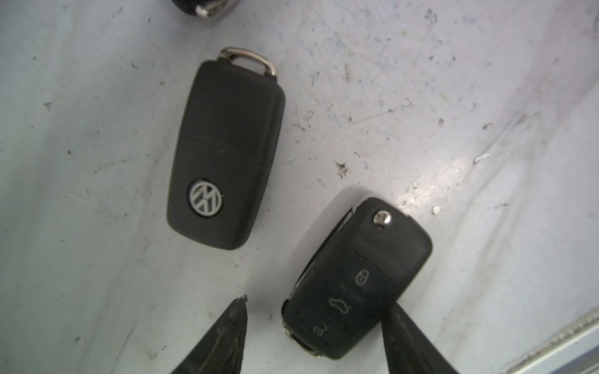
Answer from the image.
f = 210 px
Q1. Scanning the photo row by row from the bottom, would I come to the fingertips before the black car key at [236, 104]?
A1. Yes

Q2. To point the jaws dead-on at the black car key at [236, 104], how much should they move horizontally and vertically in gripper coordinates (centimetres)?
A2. Left 2.3 cm / up 7.9 cm

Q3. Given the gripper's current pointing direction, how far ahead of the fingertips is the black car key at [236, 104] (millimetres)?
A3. 12 mm

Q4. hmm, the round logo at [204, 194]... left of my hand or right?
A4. Left

